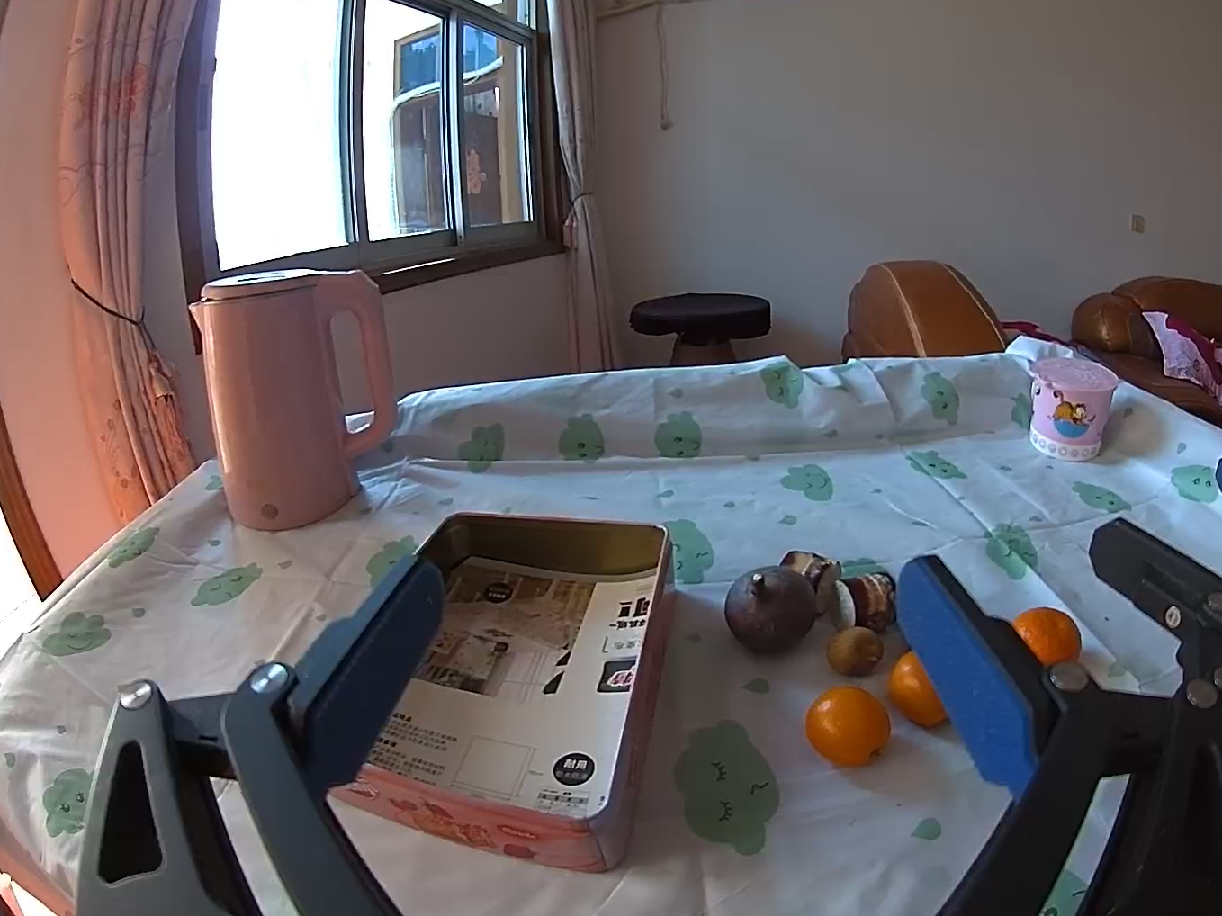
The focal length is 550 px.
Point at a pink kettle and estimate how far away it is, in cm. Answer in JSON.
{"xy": [270, 366], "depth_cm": 36.9}
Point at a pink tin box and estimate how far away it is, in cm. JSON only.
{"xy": [515, 740], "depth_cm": 21.9}
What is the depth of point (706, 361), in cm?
229.4
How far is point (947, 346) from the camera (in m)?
1.290
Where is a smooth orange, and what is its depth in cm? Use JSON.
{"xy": [850, 727], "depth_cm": 19.3}
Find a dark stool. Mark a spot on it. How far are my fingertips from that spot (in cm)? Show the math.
Where the fingertips would meet: at (666, 546), depth ≈ 13.1 cm
Dark stool: at (705, 321), depth ≈ 214.7 cm
Forward = object depth - fingertip depth = 214.7 - 13.1 = 201.6 cm
Right of the fingertips ≈ 15.1 cm
Down from the fingertips ≈ -35.6 cm
Distance = sqrt(forward^2 + right^2 + down^2) = sqrt(201.6^2 + 15.1^2 + (-35.6)^2) = 205.3 cm
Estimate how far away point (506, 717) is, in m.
0.232
